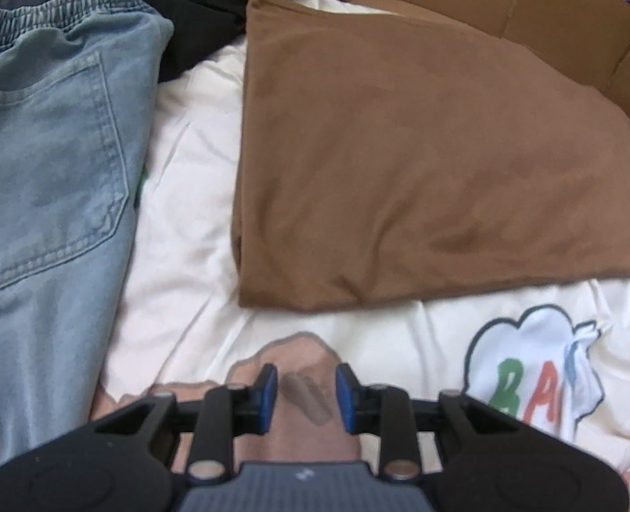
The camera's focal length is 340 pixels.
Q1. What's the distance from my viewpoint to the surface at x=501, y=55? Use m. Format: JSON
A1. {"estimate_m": 0.328}

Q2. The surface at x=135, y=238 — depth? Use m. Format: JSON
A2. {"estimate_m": 0.187}

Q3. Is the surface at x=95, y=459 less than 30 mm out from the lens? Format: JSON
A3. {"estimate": false}

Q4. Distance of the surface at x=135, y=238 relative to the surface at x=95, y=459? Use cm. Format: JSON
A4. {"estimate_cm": 16.1}

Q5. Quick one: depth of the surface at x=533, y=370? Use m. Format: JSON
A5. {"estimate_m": 0.170}

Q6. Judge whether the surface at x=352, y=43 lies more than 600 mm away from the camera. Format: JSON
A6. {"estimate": false}

